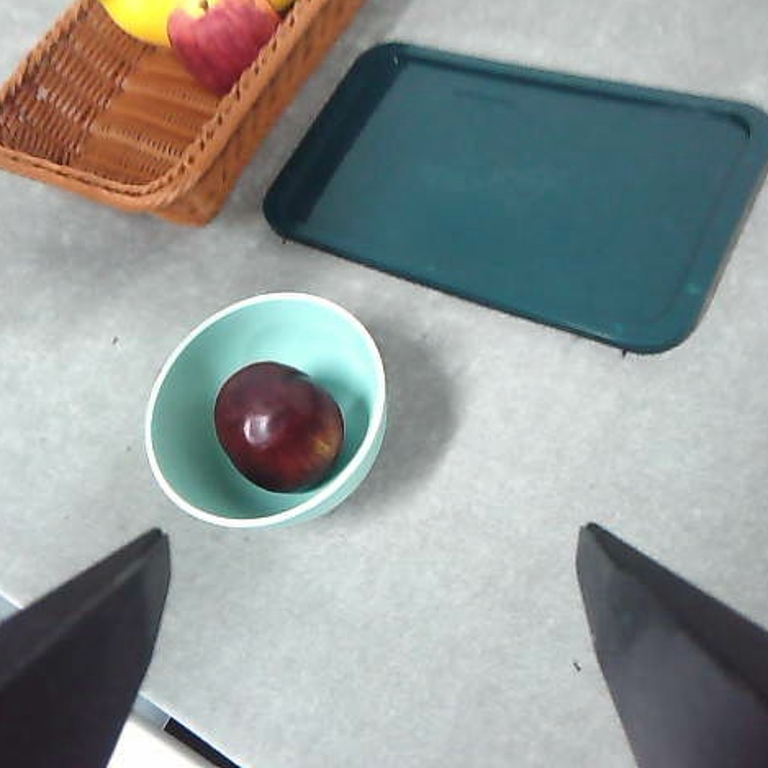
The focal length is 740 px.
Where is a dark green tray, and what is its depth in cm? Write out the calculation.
Location: (524, 185)
Edge pixels: (323, 109), (735, 243)
Span in the image = √((735 − 323)² + (243 − 109)²) = 433 px
Actual span ≈ 27.0 cm
Depth = focal length × actual span / span in the image = 740 × 27.0 / 433 = 46.1 cm
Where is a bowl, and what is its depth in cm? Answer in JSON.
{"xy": [189, 377], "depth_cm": 38.9}
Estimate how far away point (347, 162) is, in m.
0.472
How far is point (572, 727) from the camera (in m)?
0.304
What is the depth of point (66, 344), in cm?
47.2
